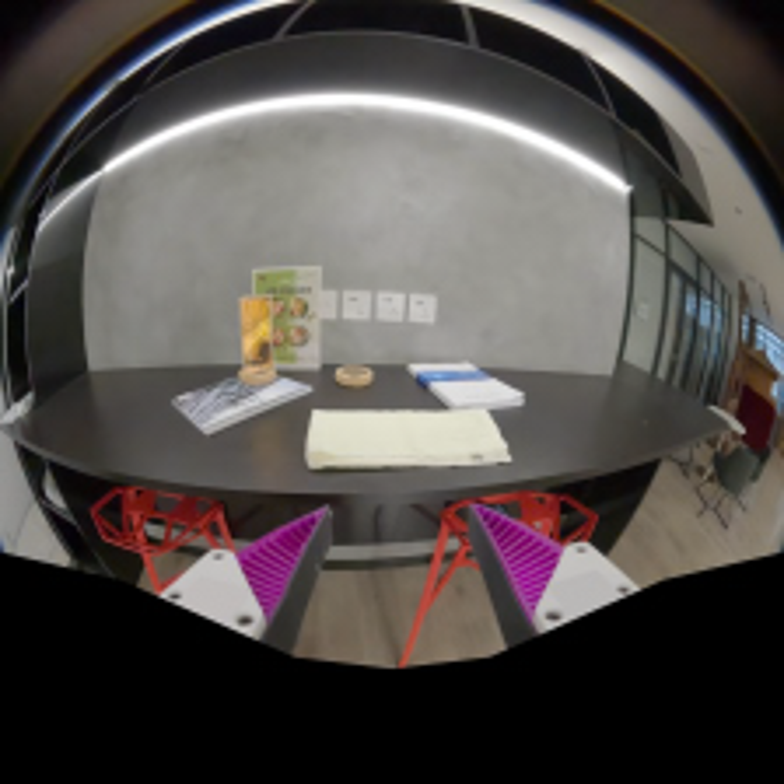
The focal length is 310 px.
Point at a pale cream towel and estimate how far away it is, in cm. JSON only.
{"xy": [337, 439], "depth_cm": 52.7}
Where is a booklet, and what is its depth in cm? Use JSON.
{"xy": [229, 400], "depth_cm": 63.7}
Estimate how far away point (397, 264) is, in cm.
87.7
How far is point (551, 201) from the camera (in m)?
0.850
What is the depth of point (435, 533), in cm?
134.4
